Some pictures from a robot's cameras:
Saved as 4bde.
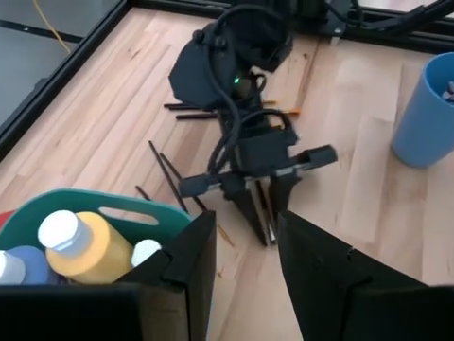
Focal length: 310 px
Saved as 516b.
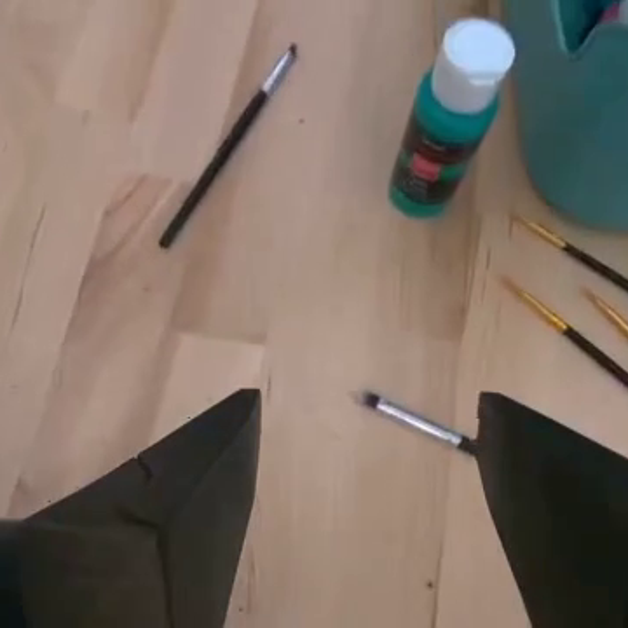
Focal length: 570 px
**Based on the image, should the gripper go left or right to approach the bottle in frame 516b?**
Right

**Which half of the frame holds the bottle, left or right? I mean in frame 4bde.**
Left

